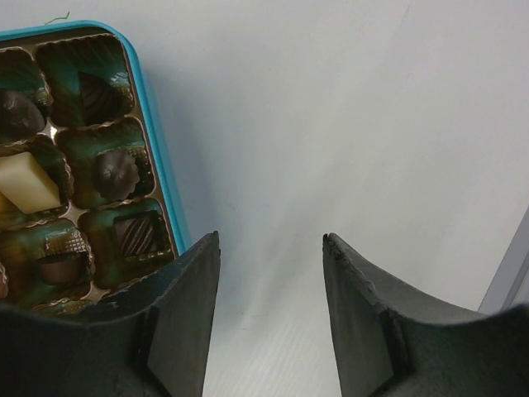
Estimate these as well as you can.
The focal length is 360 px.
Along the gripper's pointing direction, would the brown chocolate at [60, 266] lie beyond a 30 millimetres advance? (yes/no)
no
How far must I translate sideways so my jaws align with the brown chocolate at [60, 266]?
left by 118 millimetres
